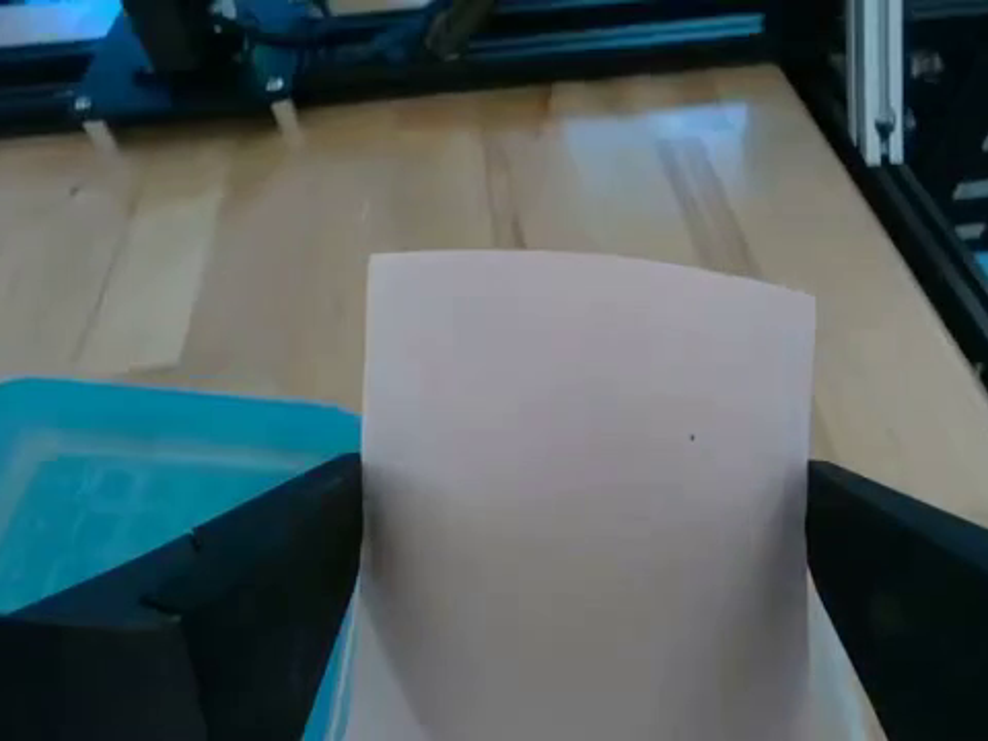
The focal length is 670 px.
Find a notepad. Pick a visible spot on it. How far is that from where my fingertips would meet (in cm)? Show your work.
Where the fingertips would meet: at (586, 494), depth: about 11.0 cm
Notepad: at (581, 606), depth: about 9.0 cm
Forward = object depth - fingertip depth = 9.0 - 11.0 = -2.0 cm
Right of the fingertips: about -0.2 cm
Down from the fingertips: about 1.2 cm
Total distance = sqrt(forward^2 + right^2 + down^2) = sqrt((-2.0)^2 + (-0.2)^2 + 1.2^2) = 2.3 cm
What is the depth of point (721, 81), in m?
0.399
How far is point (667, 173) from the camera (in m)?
0.349
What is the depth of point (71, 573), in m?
0.220
